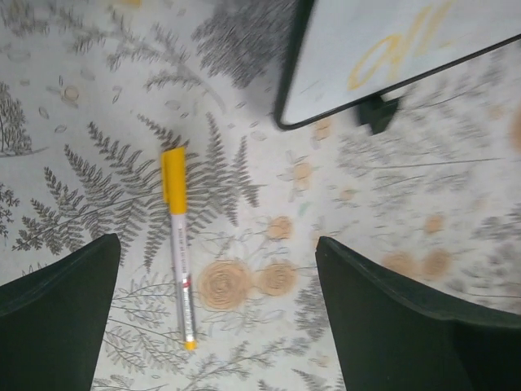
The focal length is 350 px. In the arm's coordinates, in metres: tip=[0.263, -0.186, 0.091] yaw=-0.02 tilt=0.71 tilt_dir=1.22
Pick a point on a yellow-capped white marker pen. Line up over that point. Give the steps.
Yellow-capped white marker pen: pixel (177, 244)
Where the gripper would land: (188, 204)
Error right in the image ~ -0.008 m
Error up in the image ~ -0.026 m
Image right, in the arm's axes = (cos(yaw), sin(yaw)) = (cos(-0.02), sin(-0.02)) = (1.000, -0.020)
Image up, in the arm's axes = (-sin(yaw), cos(yaw)) = (0.020, 1.000)
Move = error right * image right + error up * image up = -0.008 * (1.000, -0.020) + (-0.026) * (0.020, 1.000) = (-0.009, -0.026) m
Goal = tip + move = (0.263, -0.186) + (-0.009, -0.026) = (0.254, -0.212) m
Distance to move = sqrt((-0.009)**2 + (-0.026)**2) = 0.028 m
Lined up before moving (within 0.02 m)? 0.028 >= 0.02, so no
